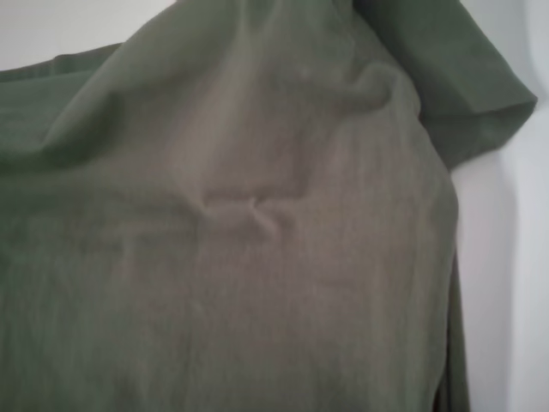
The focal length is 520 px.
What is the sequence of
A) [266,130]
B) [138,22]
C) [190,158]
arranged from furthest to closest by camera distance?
[138,22], [190,158], [266,130]

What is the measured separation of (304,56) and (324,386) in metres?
0.129

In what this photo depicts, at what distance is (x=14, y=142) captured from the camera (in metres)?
0.288

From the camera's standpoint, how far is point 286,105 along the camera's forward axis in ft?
0.695

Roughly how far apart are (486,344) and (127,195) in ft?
0.608

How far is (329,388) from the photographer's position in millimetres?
204

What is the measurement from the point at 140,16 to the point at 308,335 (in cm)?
25.7

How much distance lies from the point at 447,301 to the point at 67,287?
0.191 metres

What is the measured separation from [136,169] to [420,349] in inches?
6.43

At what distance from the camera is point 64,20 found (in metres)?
0.390

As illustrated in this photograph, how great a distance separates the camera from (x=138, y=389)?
0.235 meters

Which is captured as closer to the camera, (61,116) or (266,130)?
(266,130)

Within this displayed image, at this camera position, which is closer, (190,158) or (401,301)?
(401,301)

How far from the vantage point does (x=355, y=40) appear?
0.203m

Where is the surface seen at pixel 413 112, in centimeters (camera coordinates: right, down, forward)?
(5.4, -3.9, 21.0)

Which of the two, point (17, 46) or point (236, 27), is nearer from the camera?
point (236, 27)

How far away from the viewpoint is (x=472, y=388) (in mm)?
189

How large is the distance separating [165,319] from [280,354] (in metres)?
0.061

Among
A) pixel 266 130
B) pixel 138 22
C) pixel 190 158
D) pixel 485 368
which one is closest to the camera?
pixel 485 368

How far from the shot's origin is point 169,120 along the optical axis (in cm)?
25.2

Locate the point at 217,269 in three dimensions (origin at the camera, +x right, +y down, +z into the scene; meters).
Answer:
(-0.030, 0.029, 0.247)

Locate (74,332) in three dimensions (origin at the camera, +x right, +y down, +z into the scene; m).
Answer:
(-0.102, 0.062, 0.261)

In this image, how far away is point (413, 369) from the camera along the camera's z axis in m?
0.191
